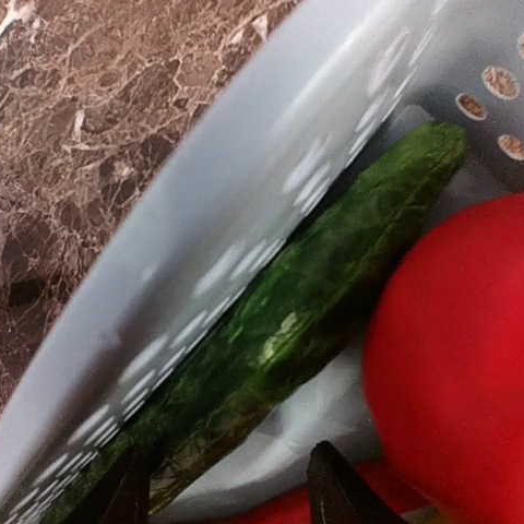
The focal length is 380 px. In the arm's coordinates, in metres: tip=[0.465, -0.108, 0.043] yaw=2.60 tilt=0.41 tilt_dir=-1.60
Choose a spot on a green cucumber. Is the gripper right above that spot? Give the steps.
Green cucumber: pixel (297, 316)
Where the gripper would land: (230, 461)
Offset right in the picture ~ 0.017 m
Offset up in the picture ~ 0.043 m
Picture right, in the arm's axes = (cos(yaw), sin(yaw)) = (cos(2.60), sin(2.60)) = (-0.857, 0.516)
Picture up, in the arm's axes = (-sin(yaw), cos(yaw)) = (-0.516, -0.857)
Move = offset right * picture right + offset up * picture up = 0.017 * (-0.857, 0.516) + 0.043 * (-0.516, -0.857) = (-0.037, -0.028) m
Goal = tip + move = (0.465, -0.108) + (-0.037, -0.028) = (0.428, -0.136) m
Distance to move = sqrt((-0.037)**2 + (-0.028)**2) = 0.046 m
Lined up (within 0.02 m)? 0.046 >= 0.02, so no
